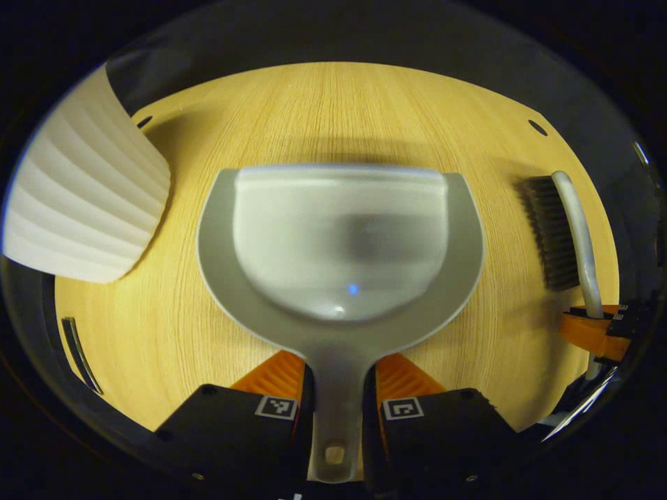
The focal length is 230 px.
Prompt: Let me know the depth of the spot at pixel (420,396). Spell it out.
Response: seven centimetres

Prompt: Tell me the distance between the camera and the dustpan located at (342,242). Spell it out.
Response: sixteen centimetres

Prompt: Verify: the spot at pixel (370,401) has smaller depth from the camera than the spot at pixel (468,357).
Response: yep

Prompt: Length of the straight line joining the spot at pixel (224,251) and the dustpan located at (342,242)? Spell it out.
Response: eight centimetres

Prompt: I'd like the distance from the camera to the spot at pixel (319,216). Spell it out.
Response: sixteen centimetres

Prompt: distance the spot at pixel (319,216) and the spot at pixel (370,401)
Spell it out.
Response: thirteen centimetres

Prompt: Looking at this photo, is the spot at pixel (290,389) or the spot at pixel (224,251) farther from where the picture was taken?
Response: the spot at pixel (224,251)

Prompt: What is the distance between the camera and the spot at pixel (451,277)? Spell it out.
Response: thirteen centimetres

